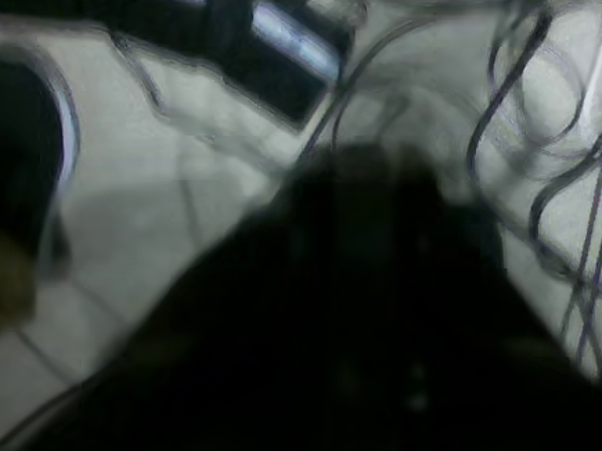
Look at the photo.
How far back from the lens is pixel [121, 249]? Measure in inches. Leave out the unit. 34.8
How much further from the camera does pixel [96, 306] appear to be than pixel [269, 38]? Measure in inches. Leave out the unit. 9.4
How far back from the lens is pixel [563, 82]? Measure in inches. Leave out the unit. 26.5
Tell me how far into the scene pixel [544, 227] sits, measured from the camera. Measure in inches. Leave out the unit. 29.3
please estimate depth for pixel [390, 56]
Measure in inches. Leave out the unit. 27.5
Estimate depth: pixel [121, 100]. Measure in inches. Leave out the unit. 31.3
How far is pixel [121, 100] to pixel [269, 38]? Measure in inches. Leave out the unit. 7.6
